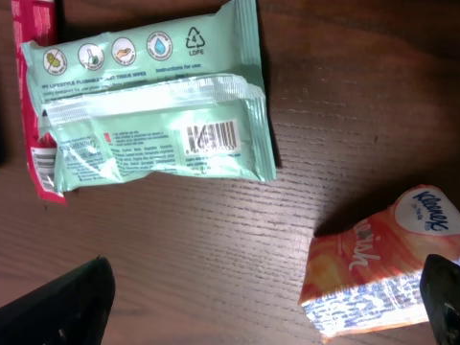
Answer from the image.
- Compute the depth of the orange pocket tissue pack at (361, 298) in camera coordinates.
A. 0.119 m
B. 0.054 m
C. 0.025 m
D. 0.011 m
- A. 0.119 m
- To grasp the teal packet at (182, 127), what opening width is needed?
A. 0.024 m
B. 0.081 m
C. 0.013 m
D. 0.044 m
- D. 0.044 m
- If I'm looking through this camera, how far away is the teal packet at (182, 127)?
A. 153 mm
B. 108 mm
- A. 153 mm
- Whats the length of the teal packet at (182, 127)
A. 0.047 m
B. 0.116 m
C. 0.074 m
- B. 0.116 m
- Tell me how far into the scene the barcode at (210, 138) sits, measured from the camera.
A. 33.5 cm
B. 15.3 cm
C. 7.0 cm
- B. 15.3 cm
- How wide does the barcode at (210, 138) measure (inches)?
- 0.6 in
